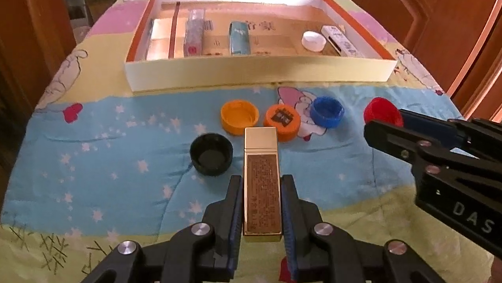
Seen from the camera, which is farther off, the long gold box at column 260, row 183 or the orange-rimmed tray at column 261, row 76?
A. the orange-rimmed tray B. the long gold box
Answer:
A
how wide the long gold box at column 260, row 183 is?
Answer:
17 millimeters
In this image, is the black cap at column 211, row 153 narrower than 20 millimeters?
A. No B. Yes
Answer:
A
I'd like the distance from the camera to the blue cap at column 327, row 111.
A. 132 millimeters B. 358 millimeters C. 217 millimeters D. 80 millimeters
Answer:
C
